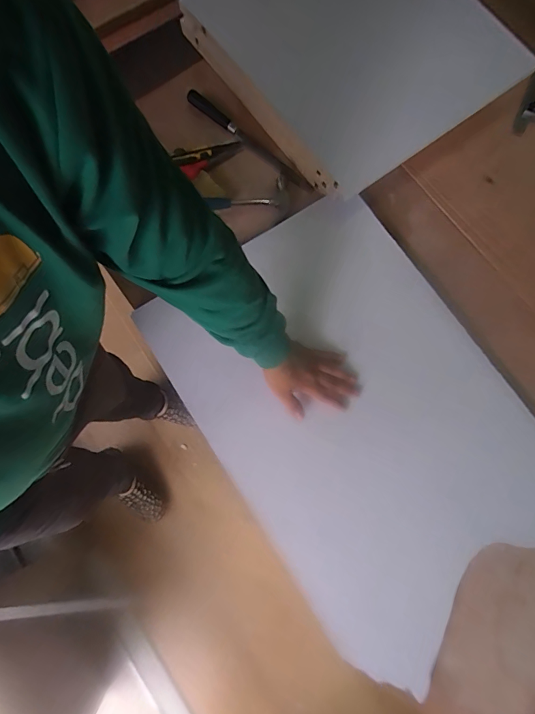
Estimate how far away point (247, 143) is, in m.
0.80
